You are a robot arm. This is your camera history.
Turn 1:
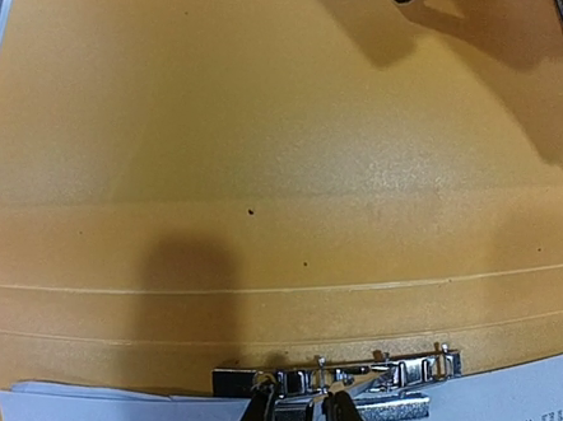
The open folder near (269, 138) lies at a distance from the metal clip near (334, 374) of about 9.5 cm.
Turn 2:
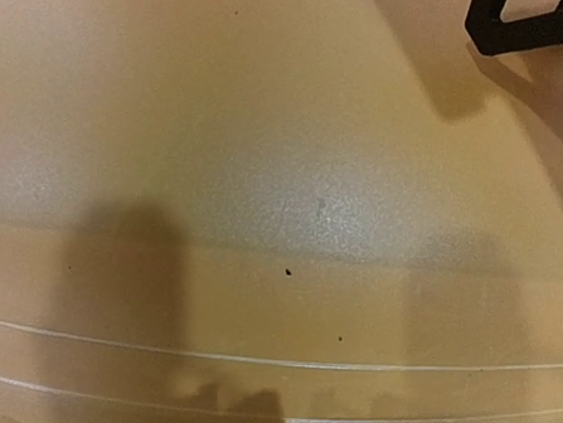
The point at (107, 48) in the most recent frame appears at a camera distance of 13.8 cm.
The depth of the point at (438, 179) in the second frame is 14.5 cm.
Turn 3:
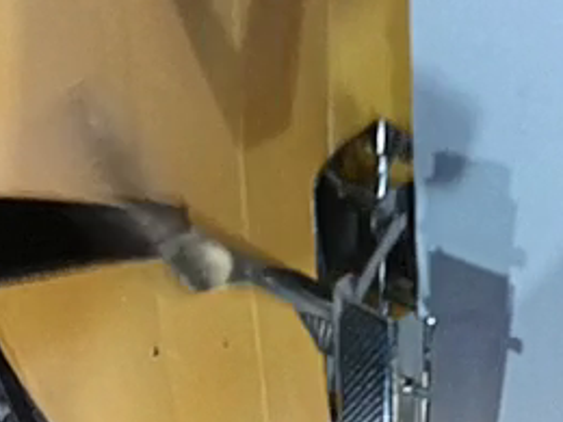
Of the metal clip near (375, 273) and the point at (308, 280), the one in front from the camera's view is the metal clip near (375, 273).
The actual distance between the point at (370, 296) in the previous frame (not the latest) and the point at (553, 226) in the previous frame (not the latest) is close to 8.3 cm.
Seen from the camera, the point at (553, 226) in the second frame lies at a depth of 14.8 cm.
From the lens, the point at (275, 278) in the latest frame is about 12.7 cm away.
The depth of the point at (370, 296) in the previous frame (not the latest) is 13.8 cm.
